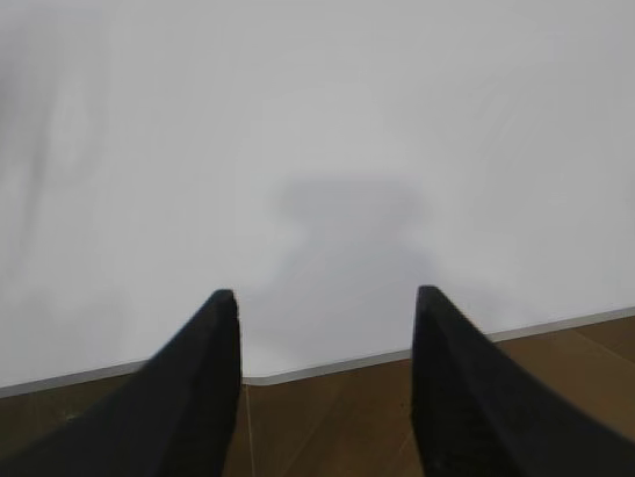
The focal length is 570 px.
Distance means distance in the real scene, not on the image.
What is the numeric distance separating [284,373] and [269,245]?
88mm

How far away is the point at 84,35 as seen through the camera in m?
0.520

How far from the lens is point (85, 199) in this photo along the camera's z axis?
42.6 centimetres

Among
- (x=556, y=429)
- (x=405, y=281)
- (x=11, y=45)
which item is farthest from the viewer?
(x=11, y=45)

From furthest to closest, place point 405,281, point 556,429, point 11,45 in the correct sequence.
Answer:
point 11,45 → point 405,281 → point 556,429

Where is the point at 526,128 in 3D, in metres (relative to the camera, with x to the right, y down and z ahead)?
(0.153, -0.081, 0.412)

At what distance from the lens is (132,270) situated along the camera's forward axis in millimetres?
391

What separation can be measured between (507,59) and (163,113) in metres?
0.281

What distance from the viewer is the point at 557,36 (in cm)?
45.4

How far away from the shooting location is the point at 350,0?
50.4 centimetres

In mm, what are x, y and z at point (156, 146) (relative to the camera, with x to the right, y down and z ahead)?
(-125, -71, 443)

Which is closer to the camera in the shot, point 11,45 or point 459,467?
point 459,467

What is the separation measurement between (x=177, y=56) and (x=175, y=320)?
0.247 metres

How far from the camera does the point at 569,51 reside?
445 mm

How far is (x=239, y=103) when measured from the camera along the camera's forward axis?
456 mm

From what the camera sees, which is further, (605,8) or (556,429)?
(605,8)

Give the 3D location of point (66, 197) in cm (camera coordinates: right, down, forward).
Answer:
(-18.6, -3.1, 42.8)

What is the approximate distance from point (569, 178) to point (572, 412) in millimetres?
346

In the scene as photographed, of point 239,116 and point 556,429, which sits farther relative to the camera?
point 239,116

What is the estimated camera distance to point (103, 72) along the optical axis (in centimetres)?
49.2

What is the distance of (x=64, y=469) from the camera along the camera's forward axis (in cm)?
6.4

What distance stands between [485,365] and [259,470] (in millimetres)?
1067

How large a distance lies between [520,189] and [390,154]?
0.307ft
